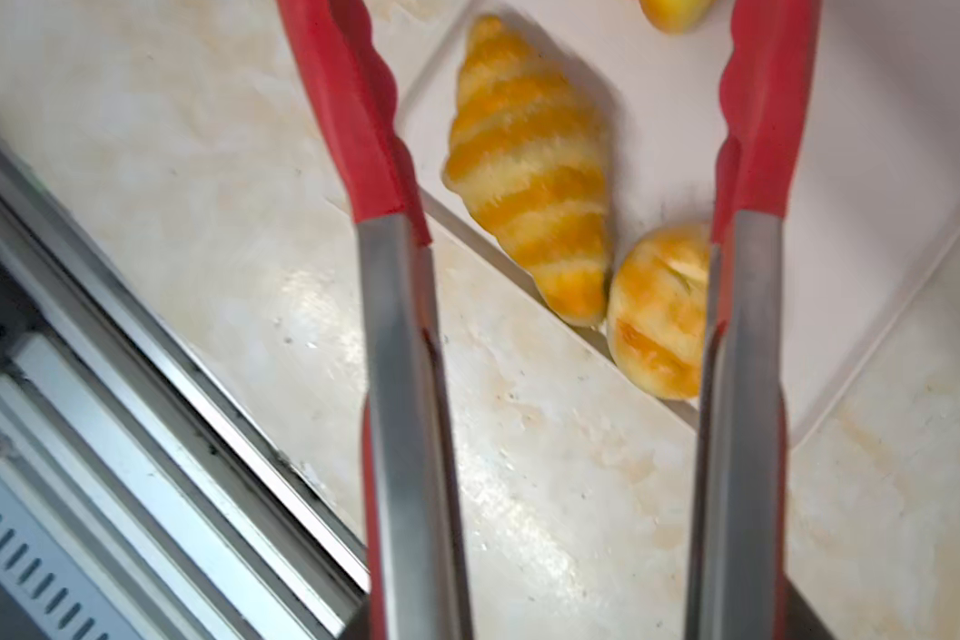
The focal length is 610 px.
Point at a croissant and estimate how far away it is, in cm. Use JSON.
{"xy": [527, 160], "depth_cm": 28.1}
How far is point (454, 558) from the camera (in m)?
0.070
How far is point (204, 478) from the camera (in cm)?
34.1
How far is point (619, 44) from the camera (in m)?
0.326
